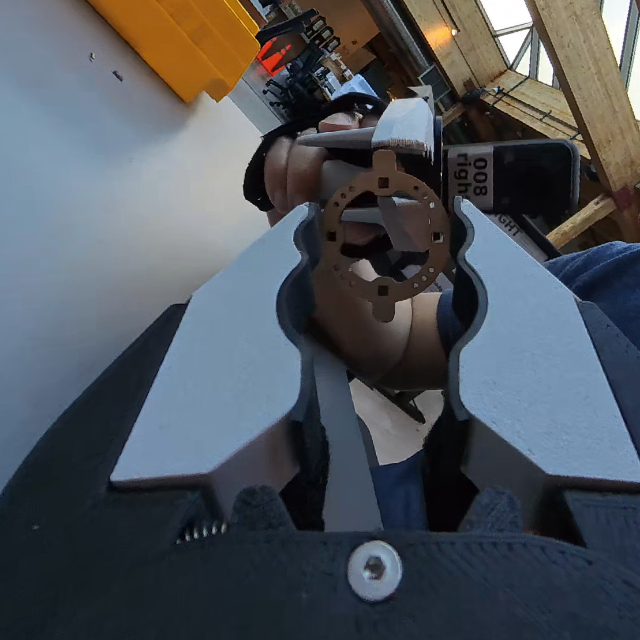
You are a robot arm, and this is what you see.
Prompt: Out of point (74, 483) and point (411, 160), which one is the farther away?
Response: point (411, 160)

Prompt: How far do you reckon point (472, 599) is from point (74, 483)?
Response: 5.3 cm

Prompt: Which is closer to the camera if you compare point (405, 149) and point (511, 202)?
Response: point (405, 149)

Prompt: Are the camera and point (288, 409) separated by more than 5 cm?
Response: yes

